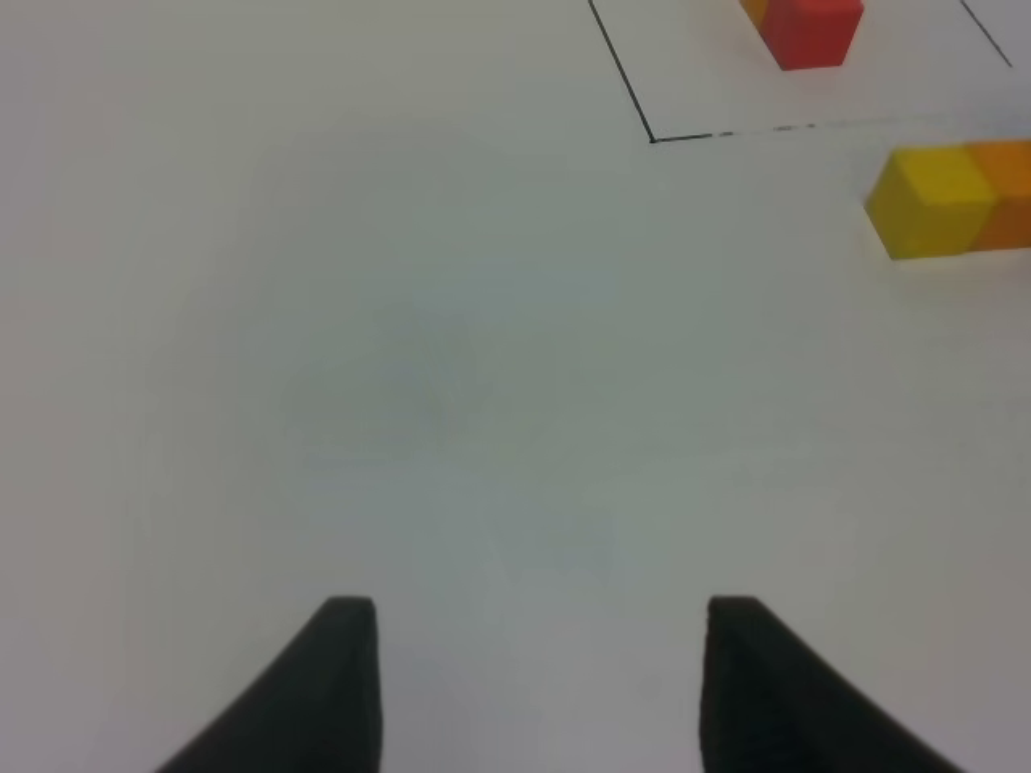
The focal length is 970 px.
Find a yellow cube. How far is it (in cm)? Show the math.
Pixel: (928, 202)
Opposite edges: (867, 205), (995, 199)
Size in pixels = sqrt((995 - 867)^2 + (205 - 199)^2) = 128 px
Physical size: about 6.3 cm
Distance = focal length * physical size / size in pixels = 970 * 6.3 / 128 = 47.7 cm
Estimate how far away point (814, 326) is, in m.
0.463
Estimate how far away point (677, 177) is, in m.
0.523
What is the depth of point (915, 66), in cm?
60.2
